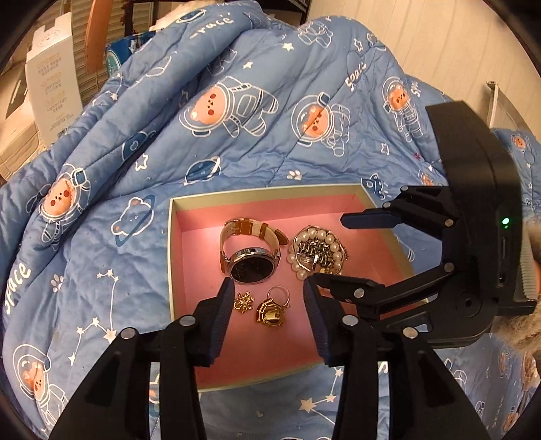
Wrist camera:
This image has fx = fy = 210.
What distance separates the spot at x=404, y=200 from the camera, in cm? Roughly 15.1 centimeters.
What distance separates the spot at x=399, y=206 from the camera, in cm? Roughly 14.5 centimeters.
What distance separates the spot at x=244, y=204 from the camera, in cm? Roughly 19.3 centimeters.
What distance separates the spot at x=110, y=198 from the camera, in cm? Roughly 19.6 centimeters.
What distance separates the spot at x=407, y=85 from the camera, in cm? Roughly 28.5 centimeters.
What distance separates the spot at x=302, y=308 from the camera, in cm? Roughly 17.2 centimeters.
